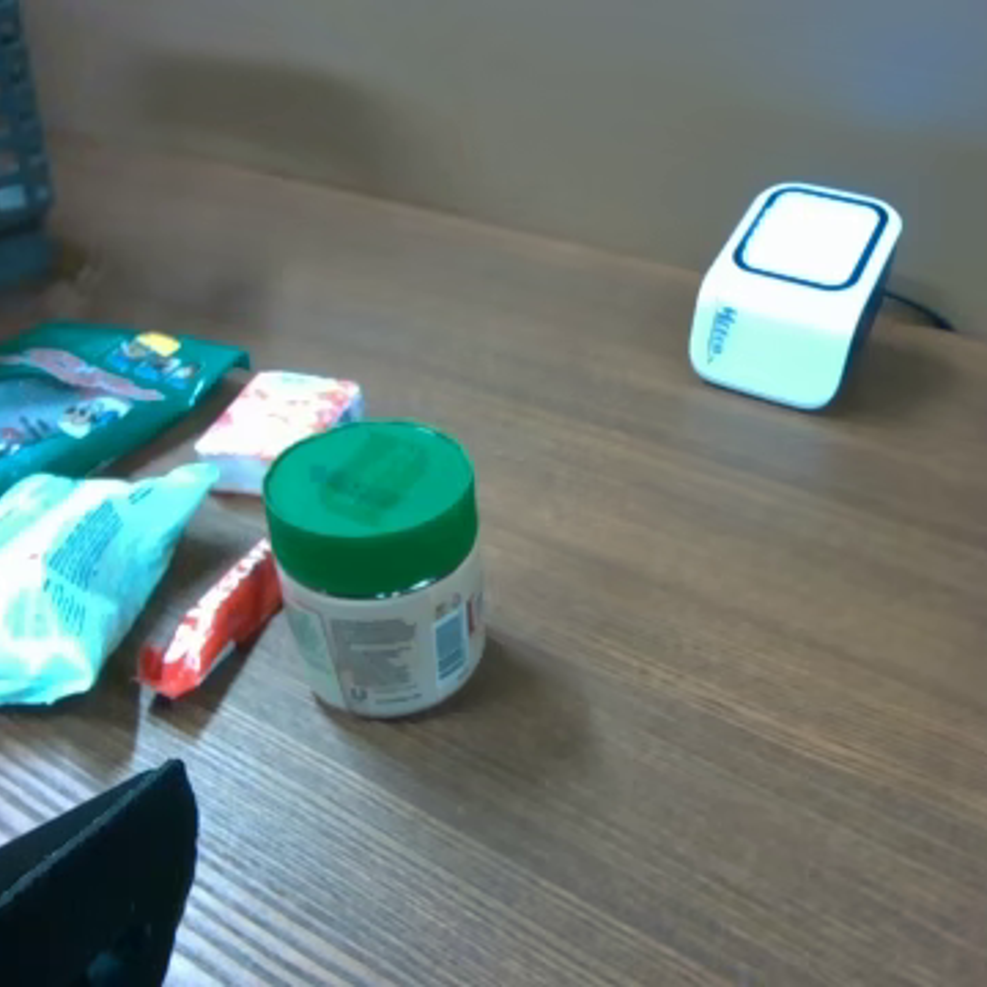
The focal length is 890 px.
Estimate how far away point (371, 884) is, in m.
0.26
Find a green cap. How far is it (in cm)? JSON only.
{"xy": [368, 489], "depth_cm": 27.4}
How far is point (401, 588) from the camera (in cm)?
26.7
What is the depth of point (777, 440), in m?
0.47
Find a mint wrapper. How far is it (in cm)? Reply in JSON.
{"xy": [58, 401], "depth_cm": 42.7}
